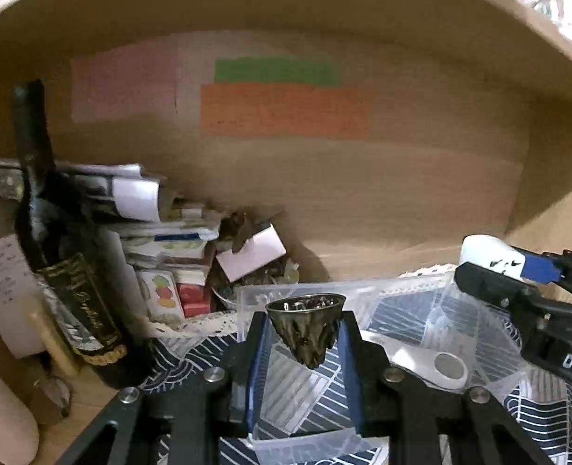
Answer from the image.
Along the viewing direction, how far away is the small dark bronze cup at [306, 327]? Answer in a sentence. That's 4.6 inches.
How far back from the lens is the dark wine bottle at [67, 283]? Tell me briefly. About 6.5 inches.
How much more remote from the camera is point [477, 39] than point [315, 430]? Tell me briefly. by 1.9 inches
